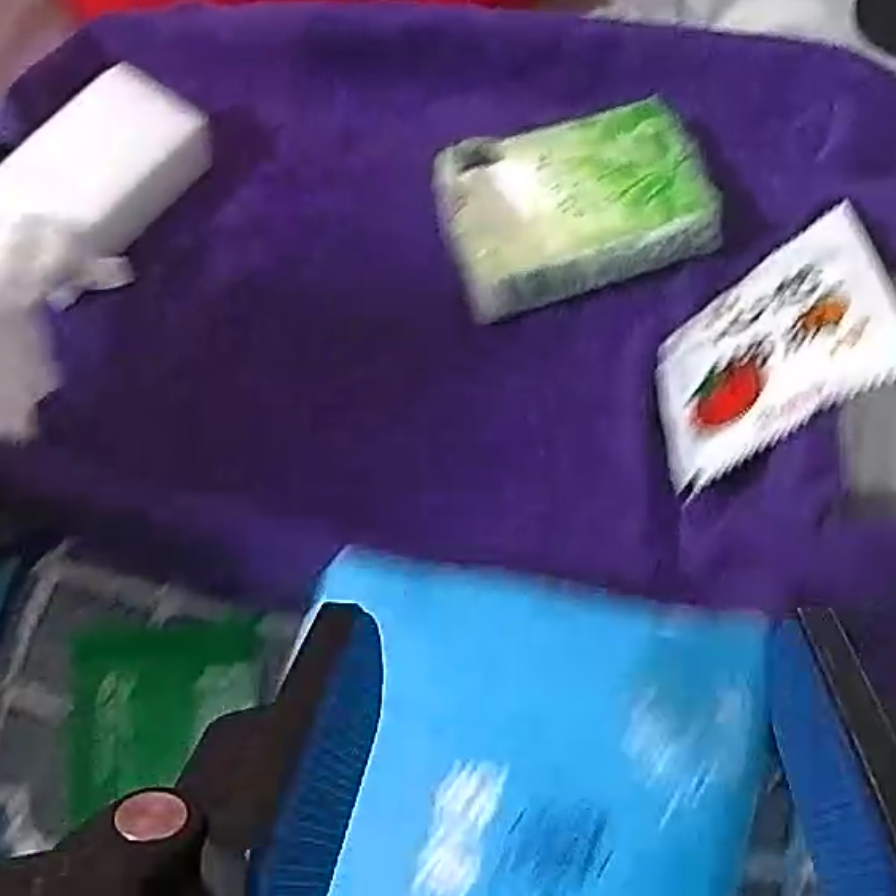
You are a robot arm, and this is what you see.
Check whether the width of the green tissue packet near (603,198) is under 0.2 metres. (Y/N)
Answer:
Y
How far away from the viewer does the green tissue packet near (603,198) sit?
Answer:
About 282 millimetres.
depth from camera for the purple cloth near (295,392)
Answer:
281 millimetres or so.
